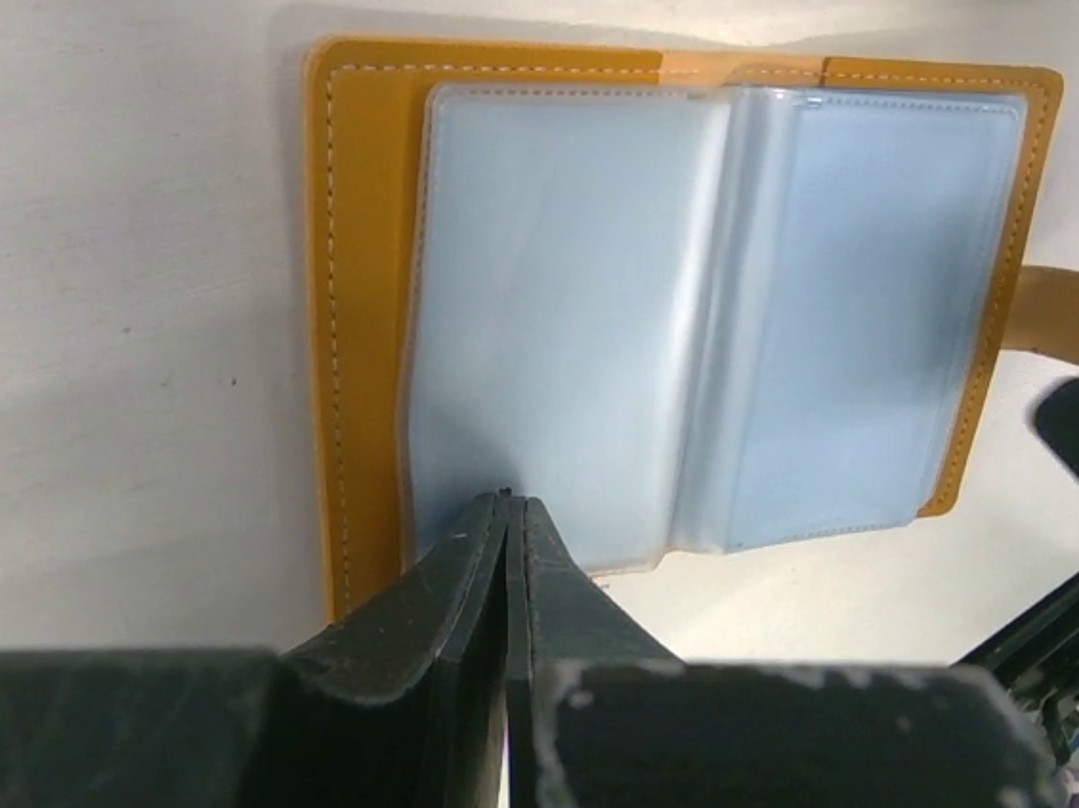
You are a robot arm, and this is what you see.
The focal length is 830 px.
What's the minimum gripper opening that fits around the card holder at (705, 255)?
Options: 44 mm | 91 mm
91 mm
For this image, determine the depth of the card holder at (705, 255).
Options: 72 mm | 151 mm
151 mm
